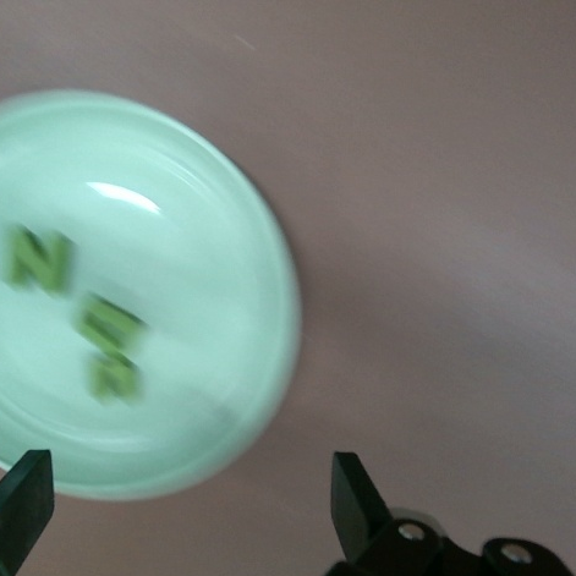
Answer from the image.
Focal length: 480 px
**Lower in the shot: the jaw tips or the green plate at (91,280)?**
the jaw tips

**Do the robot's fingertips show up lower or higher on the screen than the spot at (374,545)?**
higher

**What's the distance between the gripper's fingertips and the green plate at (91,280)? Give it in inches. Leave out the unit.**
4.8

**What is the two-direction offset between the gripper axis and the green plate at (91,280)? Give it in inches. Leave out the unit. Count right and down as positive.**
[-2.3, -2.5]

